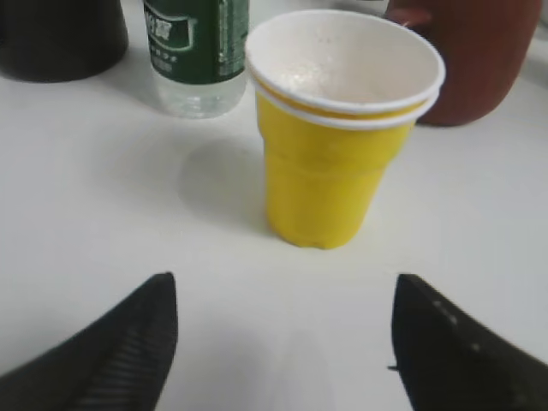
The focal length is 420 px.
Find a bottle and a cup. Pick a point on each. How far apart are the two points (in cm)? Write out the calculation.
Bottle: at (197, 36), depth ≈ 21.9 cm
Cup: at (372, 79), depth ≈ 17.7 cm
Difference across the image ≈ 8.7 cm
Depth difference = 21.9 − 17.7 = 4.2 cm
Distance = √(difference across the image² + depth difference²) = √(8.7² + 4.2²) = 9.7 cm
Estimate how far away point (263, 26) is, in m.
0.163
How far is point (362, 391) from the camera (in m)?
0.146
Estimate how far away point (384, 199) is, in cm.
21.6
